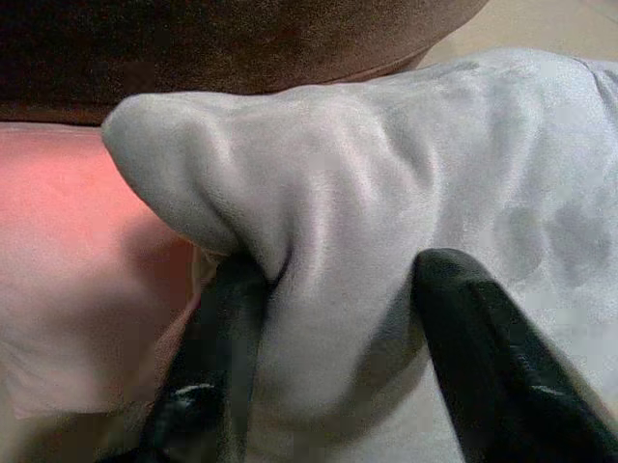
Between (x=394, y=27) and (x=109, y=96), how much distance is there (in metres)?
0.162

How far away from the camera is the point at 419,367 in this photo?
0.103m

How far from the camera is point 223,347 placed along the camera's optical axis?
0.067 m

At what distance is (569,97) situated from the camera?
0.424 ft

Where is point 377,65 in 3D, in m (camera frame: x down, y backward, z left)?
(-0.110, -0.263, -0.044)

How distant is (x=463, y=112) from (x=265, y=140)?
0.061 meters

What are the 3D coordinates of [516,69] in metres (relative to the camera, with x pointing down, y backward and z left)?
(-0.053, -0.130, -0.068)

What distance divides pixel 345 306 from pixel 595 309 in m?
0.094

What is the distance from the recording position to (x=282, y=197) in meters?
0.086

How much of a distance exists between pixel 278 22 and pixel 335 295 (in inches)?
5.88

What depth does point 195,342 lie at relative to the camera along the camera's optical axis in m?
0.067

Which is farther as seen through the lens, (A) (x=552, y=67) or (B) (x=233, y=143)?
(A) (x=552, y=67)

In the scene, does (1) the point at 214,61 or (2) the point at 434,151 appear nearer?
(2) the point at 434,151

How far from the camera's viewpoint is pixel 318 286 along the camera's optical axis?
0.087 meters

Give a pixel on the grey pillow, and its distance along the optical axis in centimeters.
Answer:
(385, 194), 9.2 centimeters

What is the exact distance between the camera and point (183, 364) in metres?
0.063

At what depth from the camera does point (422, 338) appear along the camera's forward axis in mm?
99

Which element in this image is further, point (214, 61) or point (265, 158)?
point (214, 61)
